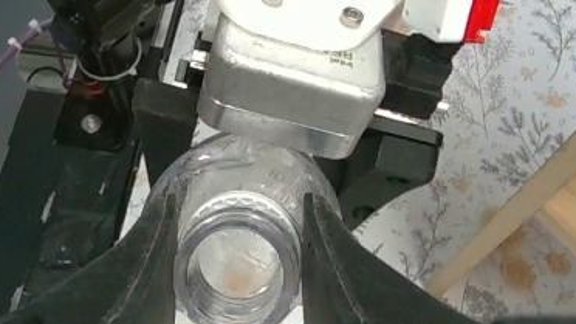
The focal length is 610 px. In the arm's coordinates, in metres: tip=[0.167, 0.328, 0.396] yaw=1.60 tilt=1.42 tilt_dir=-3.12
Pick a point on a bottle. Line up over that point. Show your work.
Bottle: pixel (240, 189)
Spot straight below the gripper: (244, 209)
Offset right in the picture ≈ -0.001 m
Offset up in the picture ≈ -0.001 m
Picture right, in the arm's axes = (cos(yaw), sin(yaw)) = (cos(1.60), sin(1.60)) = (-0.029, 1.000)
Picture up, in the arm's axes = (-sin(yaw), cos(yaw)) = (-1.000, -0.029)
Move = offset right · picture right + offset up · picture up = -0.001 · (-0.029, 1.000) + (-0.001) · (-1.000, -0.029) = (0.001, -0.001) m
New position = tip + move = (0.167, 0.328) + (0.001, -0.001) = (0.168, 0.327) m
Length of the move = √(0.001² + (-0.001)²) = 0.001 m
Lined up already (within 0.02 m)? 0.001 < 0.02, so yes
